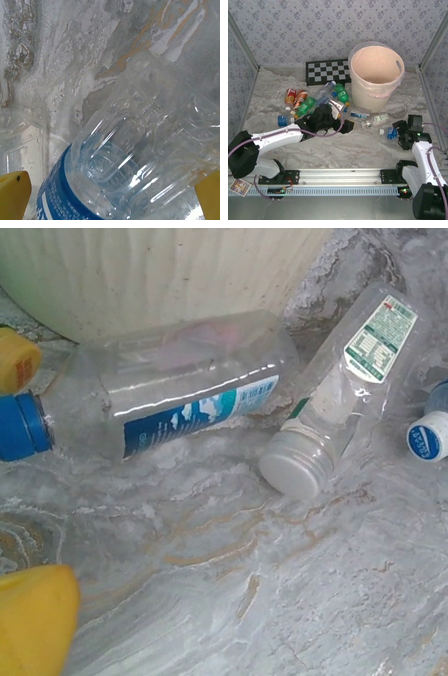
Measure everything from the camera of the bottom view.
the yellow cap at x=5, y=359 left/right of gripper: Left.
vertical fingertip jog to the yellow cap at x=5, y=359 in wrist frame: Up 1.2 centimetres.
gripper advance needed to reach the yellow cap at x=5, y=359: 12.9 centimetres.
